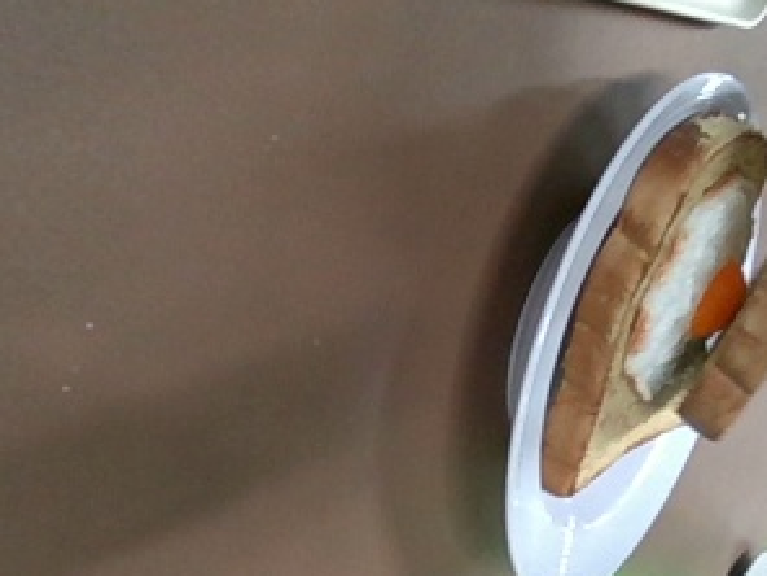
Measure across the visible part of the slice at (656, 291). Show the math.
Real span ≈ 14.4 cm
Opposite edges: (585, 485), (720, 118)
Span in pixels = √((720 − 585)² + (485 − 118)²) = 391 px
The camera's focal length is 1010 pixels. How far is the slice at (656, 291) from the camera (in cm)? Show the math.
Depth = focal length × real span / span in pixels = 1010 × 14.4 / 391 = 37.2 cm
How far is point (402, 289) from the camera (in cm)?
30.4
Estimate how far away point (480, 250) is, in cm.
33.5
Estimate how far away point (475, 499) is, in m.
0.393
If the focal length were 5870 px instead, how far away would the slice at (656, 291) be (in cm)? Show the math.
Depth = focal length × real span / span in pixels = 5870 × 14.4 / 391 = 216.2 cm
